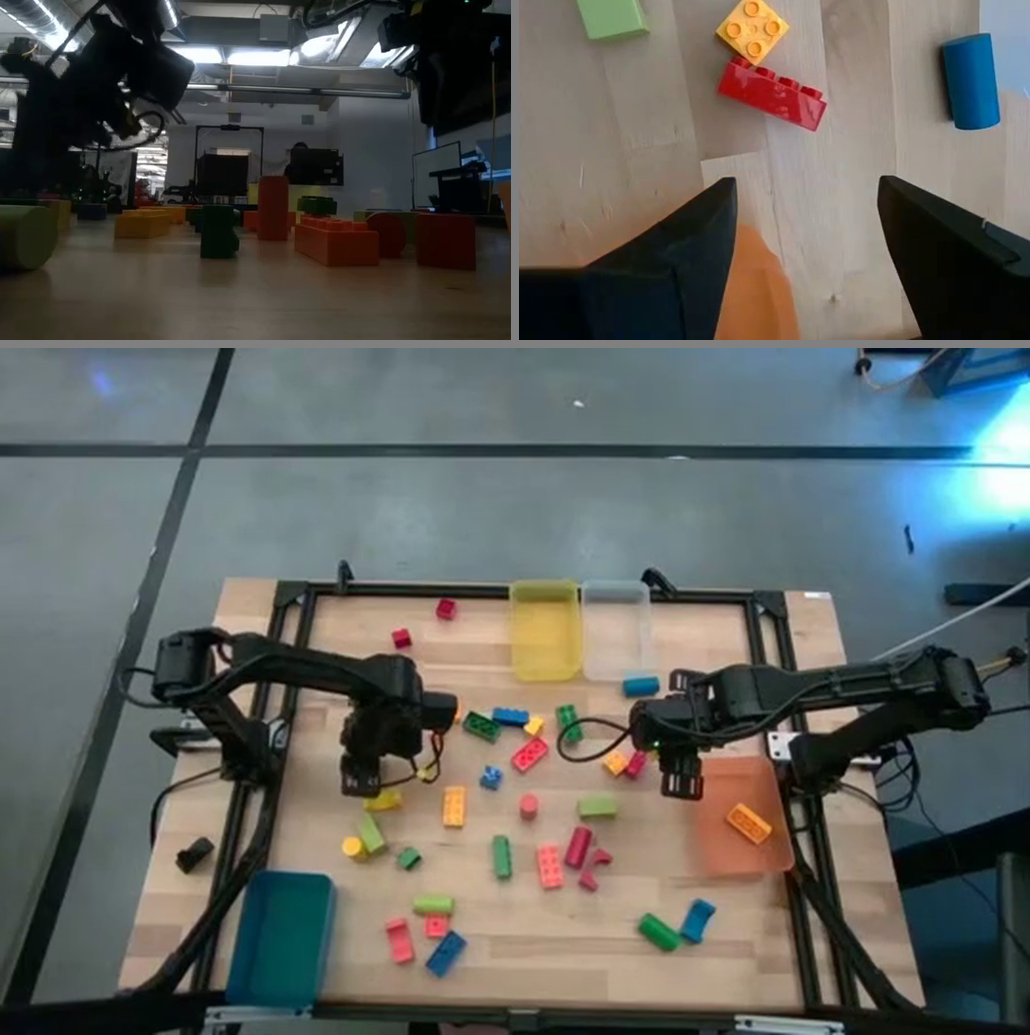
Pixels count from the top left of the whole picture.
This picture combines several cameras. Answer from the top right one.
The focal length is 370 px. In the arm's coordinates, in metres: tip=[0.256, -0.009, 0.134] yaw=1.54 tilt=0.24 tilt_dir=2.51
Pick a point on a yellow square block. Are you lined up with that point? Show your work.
Yellow square block: pixel (752, 28)
Going straight down, the gripper lands at: (762, 133)
Gap right in the image: about -0.008 m
Gap up in the image: about 0.066 m
Image right, in the arm's axes = (cos(yaw), sin(yaw)) = (cos(1.54), sin(1.54)) = (0.031, 1.000)
Image up, in the arm's axes = (-sin(yaw), cos(yaw)) = (-1.000, 0.031)
Move = gap right * image right + gap up * image up = -0.008 * (0.031, 1.000) + 0.066 * (-1.000, 0.031) = (-0.066, -0.006) m
Target = tip + move = (0.256, -0.009) + (-0.066, -0.006) = (0.190, -0.015) m
Length of the move = sqrt((-0.066)^2 + (-0.006)^2) = 0.066 m
Lined up (within 0.02 m)? 0.066 >= 0.02, so no
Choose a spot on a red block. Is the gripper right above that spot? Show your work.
Red block: pixel (770, 94)
Going straight down, the gripper lands at: (762, 133)
Gap right in the image: about 0.002 m
Gap up in the image: about 0.028 m
Image right, in the arm's axes = (cos(yaw), sin(yaw)) = (cos(1.54), sin(1.54)) = (0.031, 1.000)
Image up, in the arm's axes = (-sin(yaw), cos(yaw)) = (-1.000, 0.031)
Move = gap right * image right + gap up * image up = 0.002 * (0.031, 1.000) + 0.028 * (-1.000, 0.031) = (-0.028, 0.003) m
Target = tip + move = (0.256, -0.009) + (-0.028, 0.003) = (0.228, -0.006) m
Length of the move = sqrt((-0.028)^2 + 0.003^2) = 0.028 m
Lined up (within 0.02 m)? 0.028 >= 0.02, so no
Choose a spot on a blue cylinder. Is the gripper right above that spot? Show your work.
Blue cylinder: pixel (973, 79)
Going straight down, the gripper lands at: (762, 133)
Gap right in the image: about 0.139 m
Gap up in the image: about 0.037 m
Image right, in the arm's axes = (cos(yaw), sin(yaw)) = (cos(1.54), sin(1.54)) = (0.031, 1.000)
Image up, in the arm's axes = (-sin(yaw), cos(yaw)) = (-1.000, 0.031)
Move = gap right * image right + gap up * image up = 0.139 * (0.031, 1.000) + 0.037 * (-1.000, 0.031) = (-0.033, 0.140) m
Target = tip + move = (0.256, -0.009) + (-0.033, 0.140) = (0.223, 0.131) m
Length of the move = sqrt((-0.033)^2 + 0.140^2) = 0.144 m
Lined up (within 0.02 m)? 0.144 >= 0.02, so no
